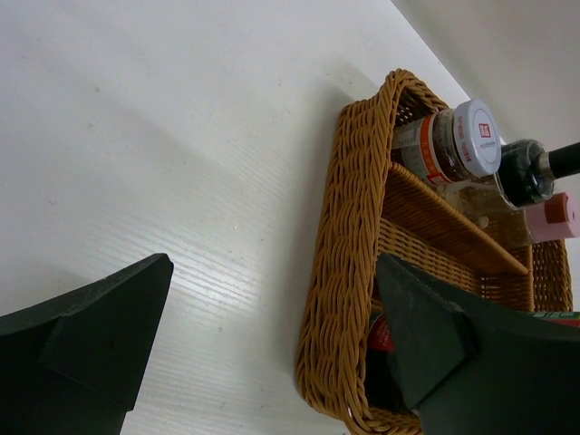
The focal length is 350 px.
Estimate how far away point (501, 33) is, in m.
0.476
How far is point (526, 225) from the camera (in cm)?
35.4
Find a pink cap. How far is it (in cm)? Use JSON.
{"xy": [553, 219], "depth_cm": 33.7}
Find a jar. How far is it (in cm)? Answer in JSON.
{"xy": [449, 147], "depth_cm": 27.2}
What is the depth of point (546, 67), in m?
0.496
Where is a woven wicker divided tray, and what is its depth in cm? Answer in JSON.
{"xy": [379, 208], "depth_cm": 24.9}
